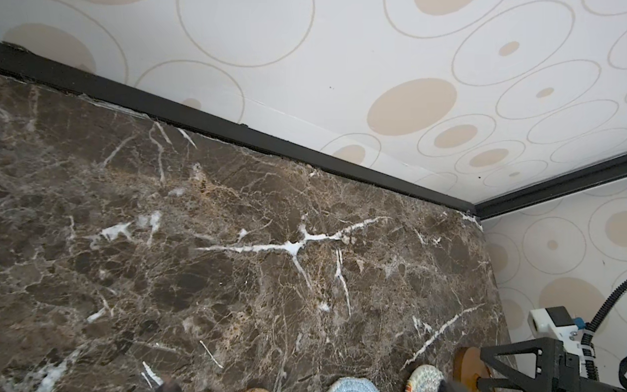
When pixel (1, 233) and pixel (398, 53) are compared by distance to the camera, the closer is pixel (1, 233).
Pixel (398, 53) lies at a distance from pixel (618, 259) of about 56.5 cm.
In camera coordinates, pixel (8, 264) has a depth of 19.7 cm.
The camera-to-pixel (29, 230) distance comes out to 20.9 cm.
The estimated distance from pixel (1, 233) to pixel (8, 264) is 1.9 cm.
